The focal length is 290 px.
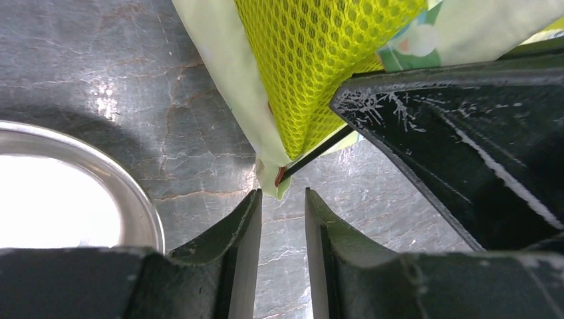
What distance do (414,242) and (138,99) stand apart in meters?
0.288

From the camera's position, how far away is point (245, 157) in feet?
0.680

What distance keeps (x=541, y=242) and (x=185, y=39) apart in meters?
0.189

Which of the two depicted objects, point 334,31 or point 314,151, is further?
point 314,151

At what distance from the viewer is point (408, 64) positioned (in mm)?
98

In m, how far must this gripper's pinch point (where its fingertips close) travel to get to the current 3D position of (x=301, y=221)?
0.098

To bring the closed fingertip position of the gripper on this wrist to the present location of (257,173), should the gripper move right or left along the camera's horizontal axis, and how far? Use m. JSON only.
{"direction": "left", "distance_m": 0.020}

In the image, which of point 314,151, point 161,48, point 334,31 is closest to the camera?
point 334,31

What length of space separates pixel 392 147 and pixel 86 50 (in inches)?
6.57

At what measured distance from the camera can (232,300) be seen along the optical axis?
6.3cm

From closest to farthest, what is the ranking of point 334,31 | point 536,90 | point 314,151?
point 536,90, point 334,31, point 314,151

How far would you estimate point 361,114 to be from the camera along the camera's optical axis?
108 mm

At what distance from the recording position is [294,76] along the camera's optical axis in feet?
0.383

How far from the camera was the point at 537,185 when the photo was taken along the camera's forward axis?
0.081 m

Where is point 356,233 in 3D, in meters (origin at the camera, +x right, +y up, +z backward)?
(0.022, -0.023, -0.090)

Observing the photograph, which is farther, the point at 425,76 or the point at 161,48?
the point at 161,48

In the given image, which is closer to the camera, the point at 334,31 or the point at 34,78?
the point at 334,31

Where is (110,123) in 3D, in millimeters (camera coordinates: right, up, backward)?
(-105, 22, -169)

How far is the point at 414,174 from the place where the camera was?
4.11 inches

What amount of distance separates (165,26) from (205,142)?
0.074 m

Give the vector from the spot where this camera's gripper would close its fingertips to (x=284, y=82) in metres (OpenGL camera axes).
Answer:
(0.001, 0.052, 0.026)

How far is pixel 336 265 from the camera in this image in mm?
61

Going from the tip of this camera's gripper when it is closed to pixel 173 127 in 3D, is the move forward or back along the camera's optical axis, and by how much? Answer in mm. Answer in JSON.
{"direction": "forward", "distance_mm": 34}

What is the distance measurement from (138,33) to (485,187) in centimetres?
18.4

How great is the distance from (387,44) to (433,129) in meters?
0.033

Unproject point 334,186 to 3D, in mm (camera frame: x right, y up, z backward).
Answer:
(40, -22, -245)

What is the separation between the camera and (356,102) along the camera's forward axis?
0.107 metres
